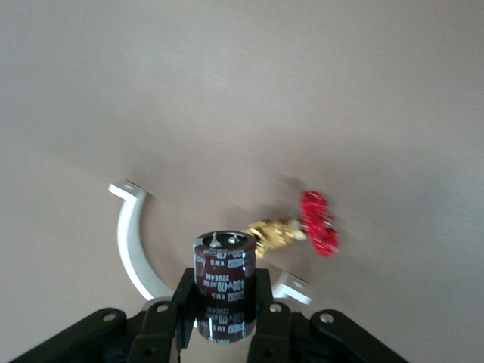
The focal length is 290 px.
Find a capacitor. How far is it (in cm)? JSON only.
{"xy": [224, 253], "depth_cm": 12.9}
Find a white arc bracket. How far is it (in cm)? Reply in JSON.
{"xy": [145, 280], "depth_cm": 28.0}
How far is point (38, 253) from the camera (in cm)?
32.0
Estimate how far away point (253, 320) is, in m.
0.14
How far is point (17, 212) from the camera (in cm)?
31.5
